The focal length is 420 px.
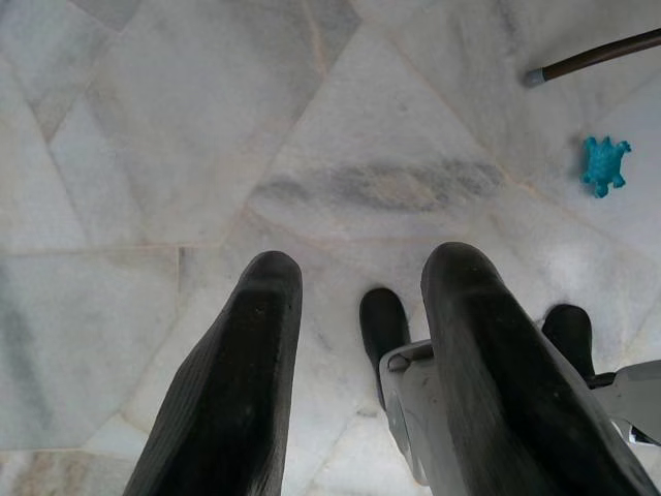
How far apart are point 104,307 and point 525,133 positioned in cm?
71.7

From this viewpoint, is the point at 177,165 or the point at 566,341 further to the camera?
the point at 177,165

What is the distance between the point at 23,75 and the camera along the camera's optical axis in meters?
0.70

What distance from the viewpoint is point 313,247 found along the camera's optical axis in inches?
26.15

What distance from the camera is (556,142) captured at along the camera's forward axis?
0.66 meters

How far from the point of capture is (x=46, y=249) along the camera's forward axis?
68.3 centimetres

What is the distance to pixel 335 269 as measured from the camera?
66.2 cm

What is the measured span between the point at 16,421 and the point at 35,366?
3.67 inches

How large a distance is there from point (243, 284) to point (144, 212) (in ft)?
2.18

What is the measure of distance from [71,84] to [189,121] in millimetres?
211

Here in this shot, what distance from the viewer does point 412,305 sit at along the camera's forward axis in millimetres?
656

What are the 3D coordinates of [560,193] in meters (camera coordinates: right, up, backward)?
(0.351, 0.082, -0.654)

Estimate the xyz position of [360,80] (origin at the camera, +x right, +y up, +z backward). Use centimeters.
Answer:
(4.4, 26.4, -67.0)

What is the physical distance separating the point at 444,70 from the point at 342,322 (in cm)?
42.7

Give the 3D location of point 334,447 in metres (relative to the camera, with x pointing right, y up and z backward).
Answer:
(0.002, -0.310, -0.651)

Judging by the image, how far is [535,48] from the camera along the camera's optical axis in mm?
663

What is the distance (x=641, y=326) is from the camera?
0.65 m

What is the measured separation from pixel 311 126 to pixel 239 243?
0.22m

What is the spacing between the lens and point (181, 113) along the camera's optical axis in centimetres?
68.3
